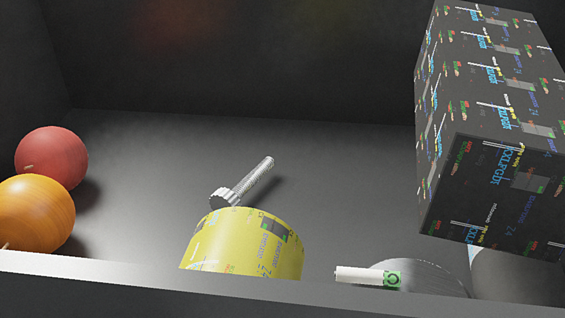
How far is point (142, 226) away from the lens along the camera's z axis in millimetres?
496

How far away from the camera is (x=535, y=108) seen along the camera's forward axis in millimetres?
292

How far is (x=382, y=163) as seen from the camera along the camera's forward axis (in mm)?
553

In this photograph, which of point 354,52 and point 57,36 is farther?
point 57,36

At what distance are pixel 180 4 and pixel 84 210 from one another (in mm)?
228

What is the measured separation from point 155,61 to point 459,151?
1.405 feet

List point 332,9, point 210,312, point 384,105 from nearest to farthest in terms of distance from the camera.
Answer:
point 210,312 → point 332,9 → point 384,105

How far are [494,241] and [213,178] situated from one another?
12.35 inches

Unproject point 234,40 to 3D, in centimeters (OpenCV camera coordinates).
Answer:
(-5.0, -12.5, 58.1)

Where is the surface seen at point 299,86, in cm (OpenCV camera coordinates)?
(1.8, -7.9, 60.0)

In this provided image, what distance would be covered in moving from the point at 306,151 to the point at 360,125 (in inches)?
2.94

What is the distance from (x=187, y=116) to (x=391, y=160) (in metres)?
0.243

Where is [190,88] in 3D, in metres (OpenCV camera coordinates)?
(-0.105, -0.080, 0.627)

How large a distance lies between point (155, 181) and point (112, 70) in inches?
6.44

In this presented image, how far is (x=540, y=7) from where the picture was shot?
505 mm

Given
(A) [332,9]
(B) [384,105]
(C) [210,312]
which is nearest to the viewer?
(C) [210,312]

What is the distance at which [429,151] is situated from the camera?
1.040 ft

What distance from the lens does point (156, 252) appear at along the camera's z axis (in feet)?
1.539

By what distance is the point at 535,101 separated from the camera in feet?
0.980

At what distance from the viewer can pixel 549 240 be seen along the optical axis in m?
0.285

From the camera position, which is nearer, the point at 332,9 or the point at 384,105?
the point at 332,9

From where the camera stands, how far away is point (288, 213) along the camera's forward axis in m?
0.500
